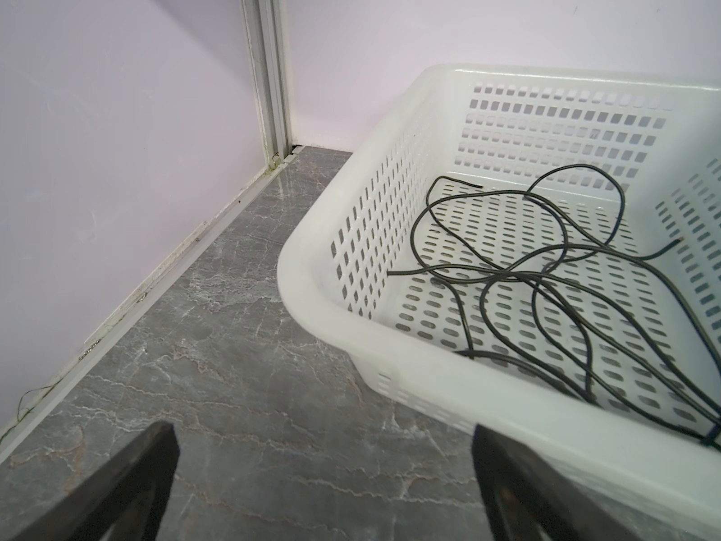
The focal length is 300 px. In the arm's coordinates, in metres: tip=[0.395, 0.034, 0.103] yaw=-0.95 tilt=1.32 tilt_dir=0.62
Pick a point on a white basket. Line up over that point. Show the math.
White basket: at (489, 125)
Going straight down, the gripper lands at: (322, 517)
Gap right in the picture ≈ 0.179 m
Gap up in the picture ≈ 0.281 m
Picture right, in the arm's axes = (cos(yaw), sin(yaw)) = (cos(-0.95), sin(-0.95)) = (0.582, -0.813)
Picture up, in the arm's axes = (-sin(yaw), cos(yaw)) = (0.813, 0.582)
Move = gap right · picture right + gap up · picture up = 0.179 · (0.582, -0.813) + 0.281 · (0.813, 0.582) = (0.333, 0.018) m
New position = tip + move = (0.395, 0.034) + (0.333, 0.018) = (0.728, 0.052) m
Distance to move = √(0.333² + 0.018²) = 0.333 m
Lined up to begin with (within 0.02 m)? 0.333 ≥ 0.02, so no
